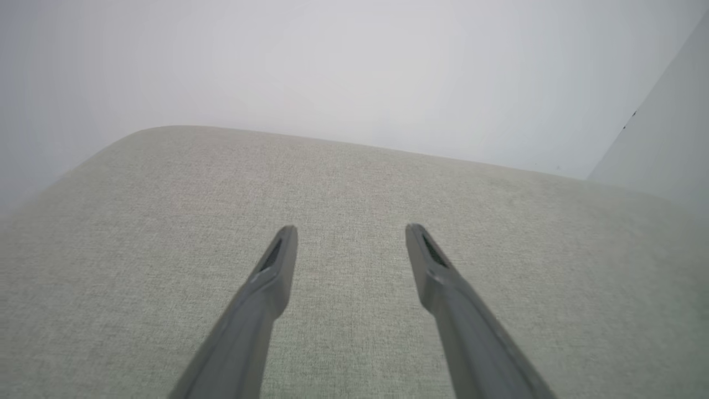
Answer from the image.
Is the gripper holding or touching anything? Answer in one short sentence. No, the gripper is open and isn't holding anything.
Not the pixel distance, the real one: how far is the bare worktop seen at [110, 249] from point [327, 245]? Measure in inches. Looks like 7 inches.
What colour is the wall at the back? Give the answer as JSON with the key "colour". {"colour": "white"}
Please determine whether point [111, 257] is closer to the camera than point [468, 324]. (Y/N) N
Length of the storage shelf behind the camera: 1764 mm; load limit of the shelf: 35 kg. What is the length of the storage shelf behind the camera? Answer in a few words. 1764 mm
Which one is farther, camera-wise: the bare worktop seen at [110, 249] or point [222, 202]? Point [222, 202] is more distant.
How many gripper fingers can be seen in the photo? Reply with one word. Two
How far back from the lens is point [327, 245]? Measure in inches. That's 10 inches.
